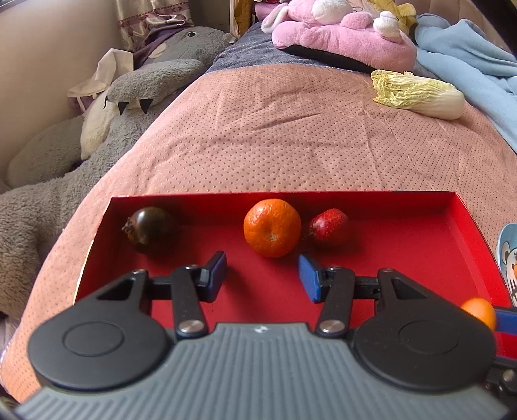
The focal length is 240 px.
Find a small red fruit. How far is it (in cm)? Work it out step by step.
Pixel: (329, 229)
Opposite edges: (327, 210), (330, 247)
Size in the image = √((330 - 327)² + (247 - 210)²) = 37 px
Actual size ≈ 2.8 cm
Depth = focal length · actual size / size in the image = 240 · 2.8 / 37 = 18.2 cm
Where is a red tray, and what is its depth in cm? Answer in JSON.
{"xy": [426, 235], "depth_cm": 19.4}
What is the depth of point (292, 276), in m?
0.167
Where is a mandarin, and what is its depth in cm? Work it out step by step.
Pixel: (271, 223)
Opposite edges: (272, 198), (272, 257)
Size in the image = 257 - 198 = 59 px
Actual size ≈ 4.0 cm
Depth = focal length · actual size / size in the image = 240 · 4.0 / 59 = 16.3 cm
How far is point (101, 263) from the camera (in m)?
0.140
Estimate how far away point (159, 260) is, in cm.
16.7
